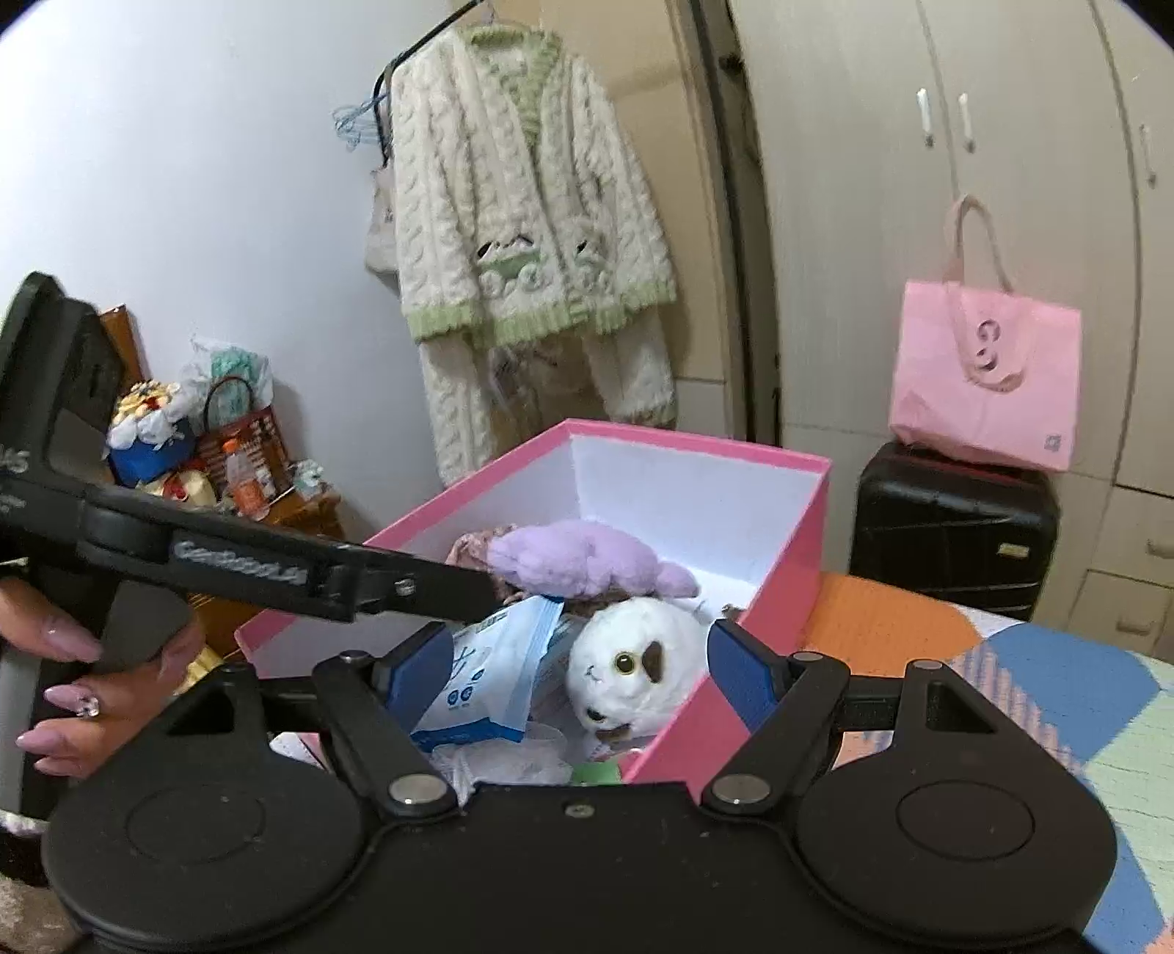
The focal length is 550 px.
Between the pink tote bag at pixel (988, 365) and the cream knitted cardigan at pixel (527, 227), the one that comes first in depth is the pink tote bag.
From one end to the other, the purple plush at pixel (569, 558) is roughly 9.3 centimeters.
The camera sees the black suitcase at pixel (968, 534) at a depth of 66.5 centimeters.
